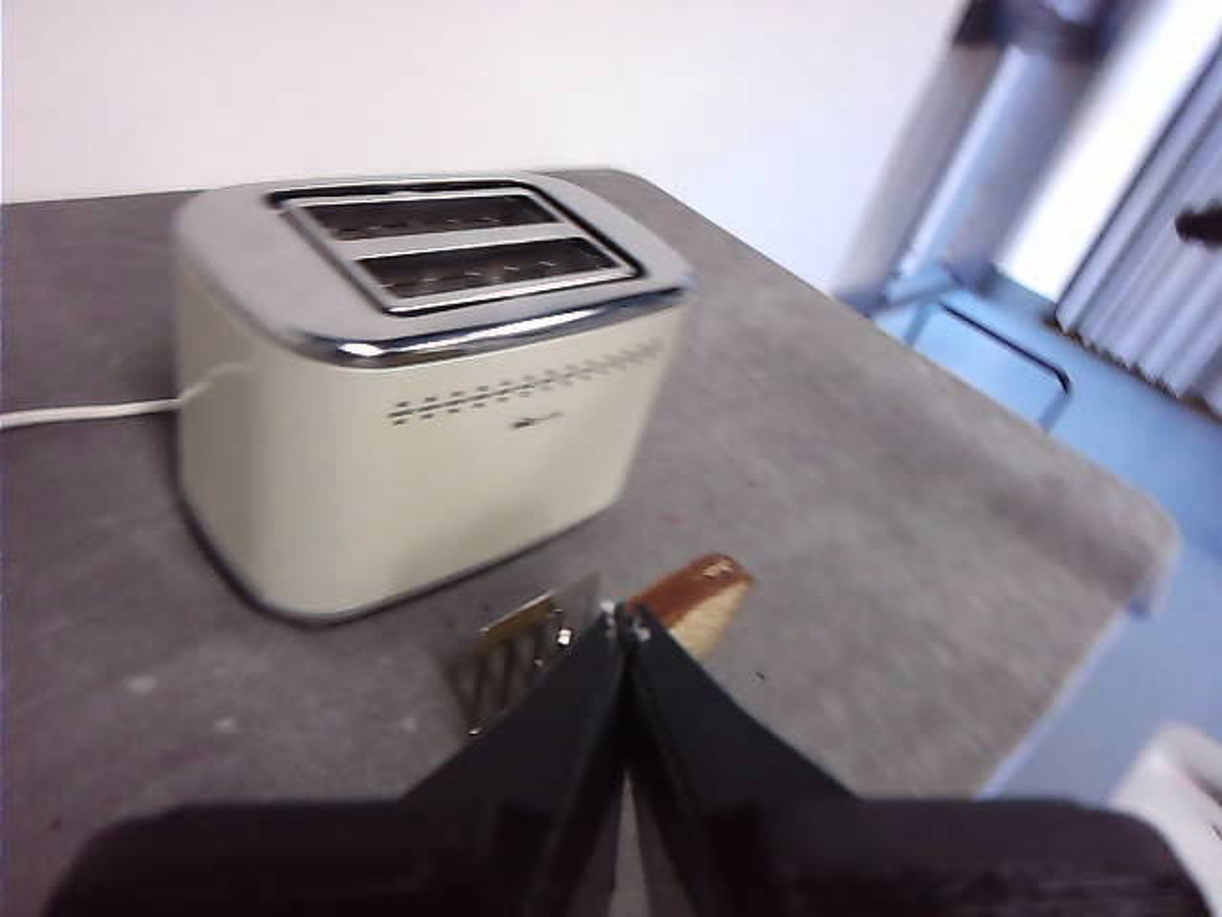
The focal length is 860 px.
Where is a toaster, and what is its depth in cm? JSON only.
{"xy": [422, 362], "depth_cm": 36.1}
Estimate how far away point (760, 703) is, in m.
0.50
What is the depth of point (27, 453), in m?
0.49
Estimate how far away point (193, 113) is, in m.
0.74
